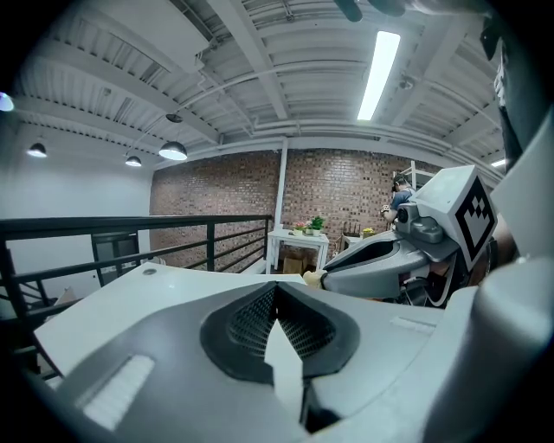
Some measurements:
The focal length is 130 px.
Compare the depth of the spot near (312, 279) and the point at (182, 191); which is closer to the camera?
spot near (312, 279)

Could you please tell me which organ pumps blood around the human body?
The heart pumps blood around the human body.

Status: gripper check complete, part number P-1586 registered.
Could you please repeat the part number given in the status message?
The part number is P-1586.

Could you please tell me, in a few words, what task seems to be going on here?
Unclear; perhaps testing or setting up grippers.

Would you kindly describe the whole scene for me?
This is a wide, fisheye view of an indoor space with a brick wall, a white wall and a white ceiling with exposed beams and pipes. A grey and black gripper fills the foreground, and another grey device with a black and white marker is on the right. A dark railing runs along the left, and a white table with plants stands near the brick wall.

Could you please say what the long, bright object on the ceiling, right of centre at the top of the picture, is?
It is a long white ceiling light that is switched on.

